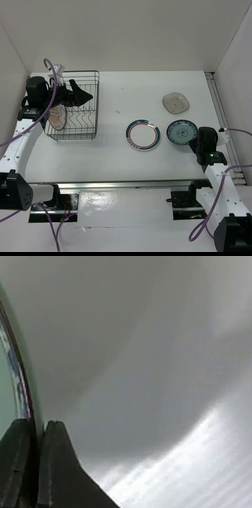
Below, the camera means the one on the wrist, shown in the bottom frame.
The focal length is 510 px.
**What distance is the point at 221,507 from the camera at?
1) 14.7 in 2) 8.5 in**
2)

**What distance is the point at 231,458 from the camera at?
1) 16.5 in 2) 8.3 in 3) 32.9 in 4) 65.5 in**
2)

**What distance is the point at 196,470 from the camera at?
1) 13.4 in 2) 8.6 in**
2)

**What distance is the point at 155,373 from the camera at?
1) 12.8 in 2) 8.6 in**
2)

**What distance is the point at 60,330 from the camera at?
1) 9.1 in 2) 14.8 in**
1)

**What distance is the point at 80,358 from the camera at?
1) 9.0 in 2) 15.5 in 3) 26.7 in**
1)

